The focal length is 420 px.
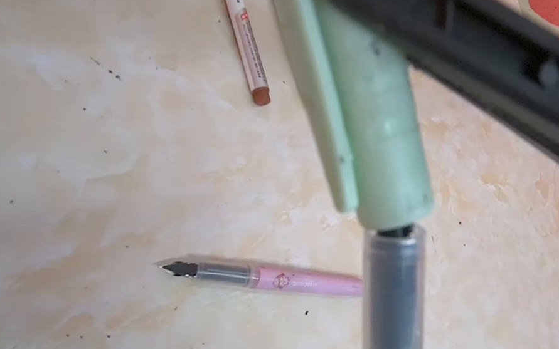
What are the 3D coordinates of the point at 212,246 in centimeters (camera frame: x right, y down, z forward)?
(-3.1, 3.5, 23.1)

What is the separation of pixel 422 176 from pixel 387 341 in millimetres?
25

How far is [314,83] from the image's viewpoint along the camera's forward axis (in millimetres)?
62

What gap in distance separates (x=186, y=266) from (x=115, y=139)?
6.5cm

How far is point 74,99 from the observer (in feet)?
0.73

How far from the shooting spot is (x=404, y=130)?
0.197ft

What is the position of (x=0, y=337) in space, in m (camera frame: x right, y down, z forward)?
(-0.097, 0.056, 0.181)

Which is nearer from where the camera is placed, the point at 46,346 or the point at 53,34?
the point at 46,346

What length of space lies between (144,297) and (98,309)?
0.02 m

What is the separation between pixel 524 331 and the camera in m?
0.35

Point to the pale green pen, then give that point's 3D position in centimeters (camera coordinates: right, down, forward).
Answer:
(391, 326), at (1.7, 2.2, 6.2)

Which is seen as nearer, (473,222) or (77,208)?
(77,208)

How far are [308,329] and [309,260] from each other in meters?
0.04

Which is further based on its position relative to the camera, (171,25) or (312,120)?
(171,25)

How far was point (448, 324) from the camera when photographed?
30.0 centimetres

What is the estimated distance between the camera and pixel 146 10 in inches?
10.09

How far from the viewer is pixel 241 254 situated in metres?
0.24

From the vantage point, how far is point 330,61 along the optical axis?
0.201 ft
